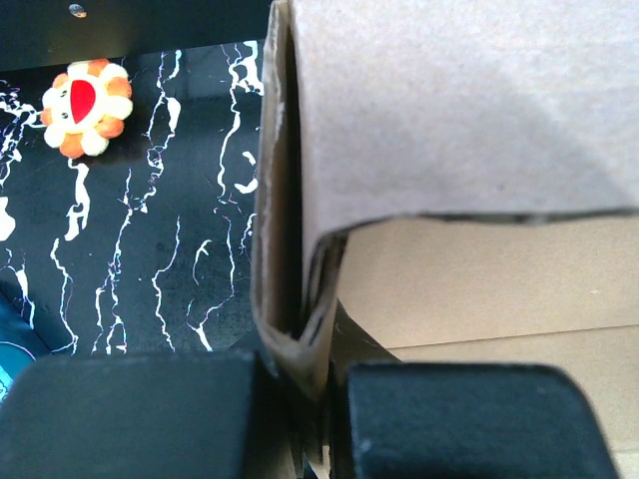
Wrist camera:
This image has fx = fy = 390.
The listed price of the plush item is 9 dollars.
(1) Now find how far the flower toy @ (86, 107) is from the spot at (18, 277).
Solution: A string stretched from the spot at (18, 277) to the flower toy @ (86, 107) would measure 11.1 cm.
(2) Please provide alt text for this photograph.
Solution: A robotic gripper is positioned at the edge of an open cardboard box on a dark, marble-patterned surface, with a small plush toy nearby.
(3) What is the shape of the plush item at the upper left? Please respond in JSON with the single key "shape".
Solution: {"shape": "flower"}
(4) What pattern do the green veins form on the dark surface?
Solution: The veins are white, forming irregular, marble-like lines.
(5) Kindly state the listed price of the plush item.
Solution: 9 dollars
